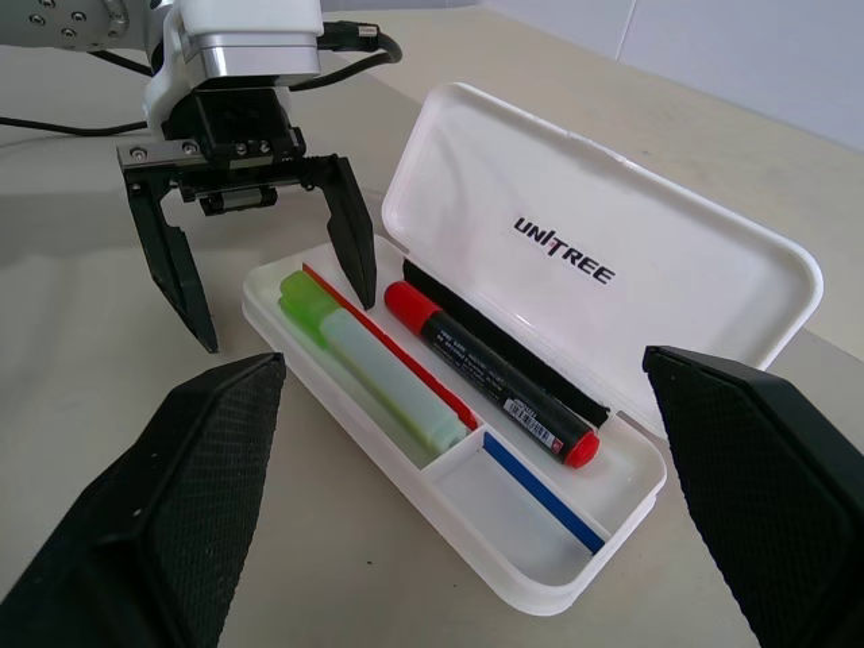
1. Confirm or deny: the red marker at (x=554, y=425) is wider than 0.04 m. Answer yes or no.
no
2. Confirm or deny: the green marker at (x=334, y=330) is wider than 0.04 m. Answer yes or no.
no
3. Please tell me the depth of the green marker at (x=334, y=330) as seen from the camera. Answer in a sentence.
From the lens, the green marker at (x=334, y=330) is about 0.240 m away.
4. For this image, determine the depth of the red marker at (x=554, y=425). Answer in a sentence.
From the lens, the red marker at (x=554, y=425) is about 0.211 m away.
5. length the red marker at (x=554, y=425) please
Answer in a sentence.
From one end to the other, the red marker at (x=554, y=425) is roughly 0.123 m.
